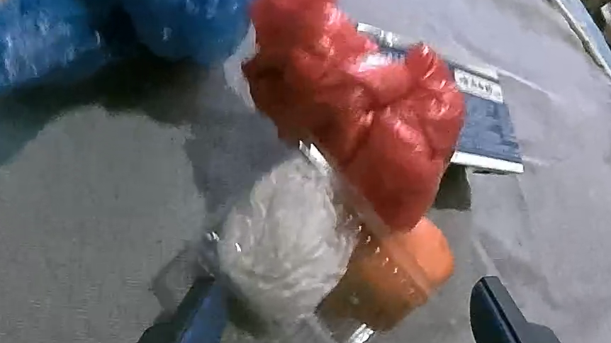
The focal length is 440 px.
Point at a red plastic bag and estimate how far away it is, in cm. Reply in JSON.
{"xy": [383, 117], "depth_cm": 11.8}
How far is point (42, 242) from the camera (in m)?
0.117
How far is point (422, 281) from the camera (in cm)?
13.9
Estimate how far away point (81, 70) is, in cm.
12.6
